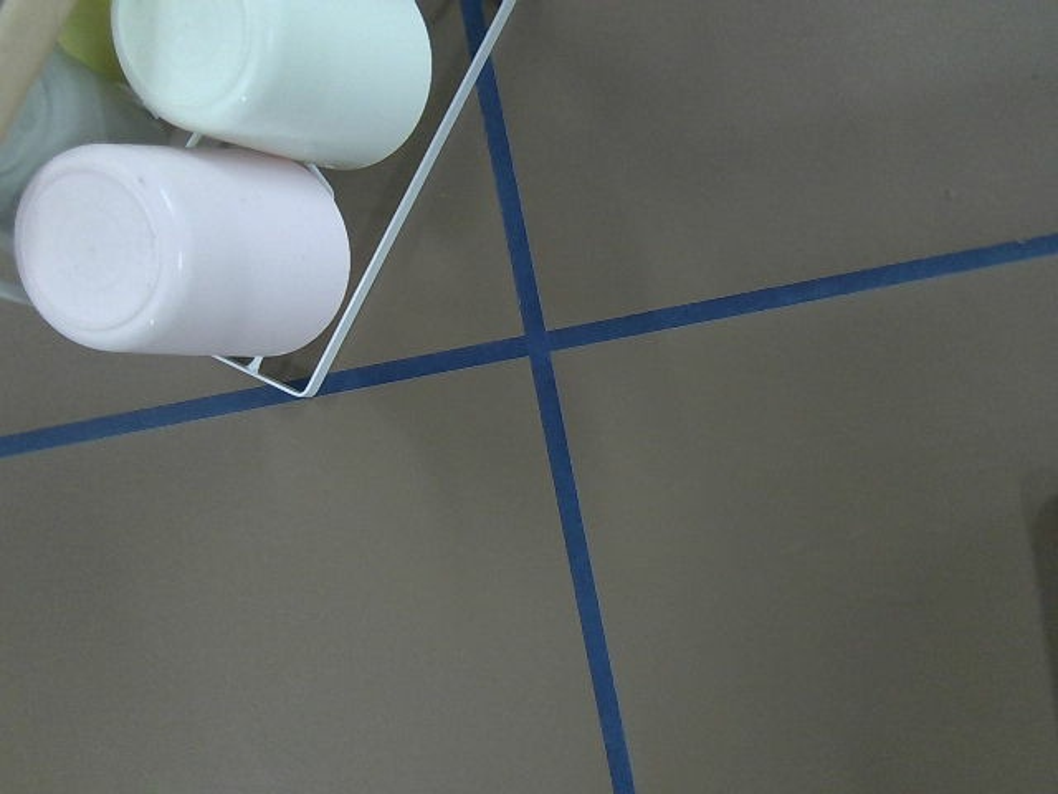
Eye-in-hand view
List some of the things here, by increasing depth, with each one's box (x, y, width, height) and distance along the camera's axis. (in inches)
1. wooden stick: [0, 0, 76, 141]; 7.9 in
2. white cup: [15, 144, 335, 212]; 8.3 in
3. white cup: [112, 0, 319, 169]; 9.5 in

